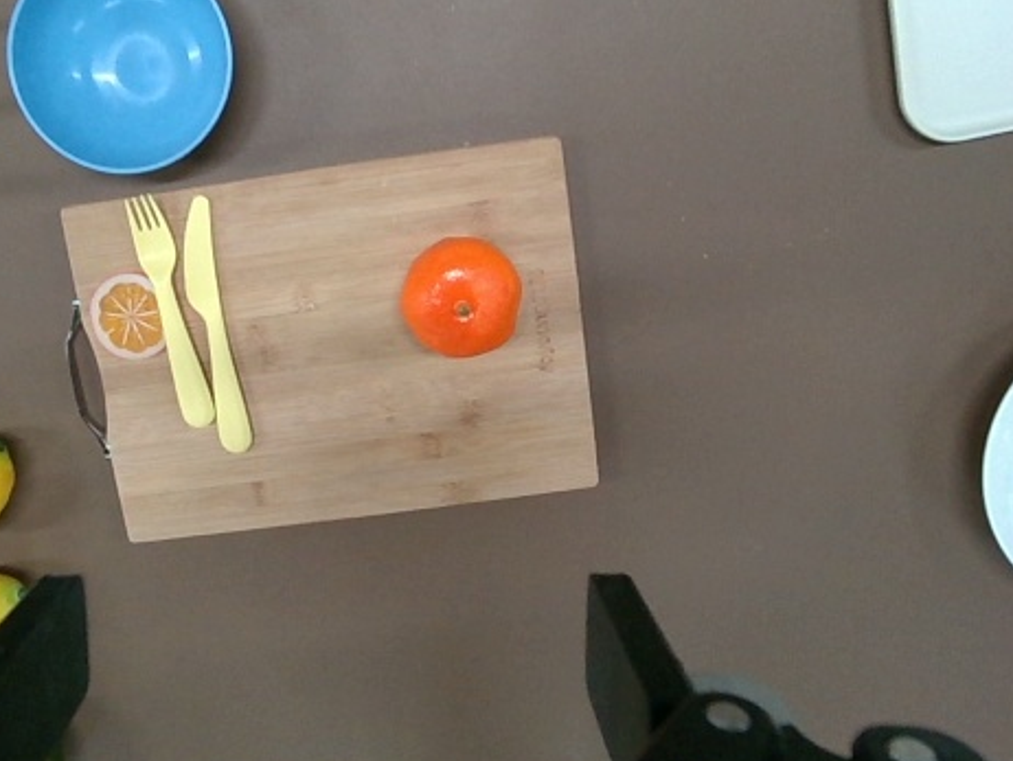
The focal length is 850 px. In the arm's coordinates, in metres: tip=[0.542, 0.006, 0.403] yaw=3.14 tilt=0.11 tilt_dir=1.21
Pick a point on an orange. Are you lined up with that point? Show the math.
Orange: pixel (461, 297)
Going straight down, the gripper lands at: (401, 250)
Offset right in the image ≈ 0.036 m
Offset up in the image ≈ -0.018 m
Image right, in the arm's axes = (cos(yaw), sin(yaw)) = (cos(3.14), sin(3.14)) = (-1.000, 0.002)
Image up, in the arm's axes = (-sin(yaw), cos(yaw)) = (-0.002, -1.000)
Move = offset right × image right + offset up × image up = 0.036 × (-1.000, 0.002) + (-0.018) × (-0.002, -1.000) = (-0.036, 0.018) m
Target = tip + move = (0.542, 0.006) + (-0.036, 0.018) = (0.506, 0.024) m
Distance to move = √((-0.036)² + 0.018²) = 0.040 m
Lined up (within 0.02 m)? 0.040 ≥ 0.02, so no
